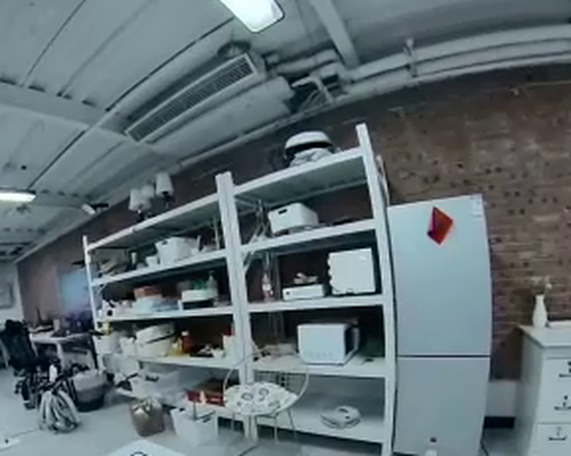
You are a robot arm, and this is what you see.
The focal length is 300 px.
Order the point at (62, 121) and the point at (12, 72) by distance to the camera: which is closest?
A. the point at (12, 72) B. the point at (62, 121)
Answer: A
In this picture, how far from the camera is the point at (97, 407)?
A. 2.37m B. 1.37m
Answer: A
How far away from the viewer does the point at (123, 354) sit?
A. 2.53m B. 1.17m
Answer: A
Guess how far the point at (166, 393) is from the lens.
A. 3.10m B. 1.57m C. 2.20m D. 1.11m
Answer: C
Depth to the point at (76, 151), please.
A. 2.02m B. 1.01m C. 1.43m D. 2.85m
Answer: D
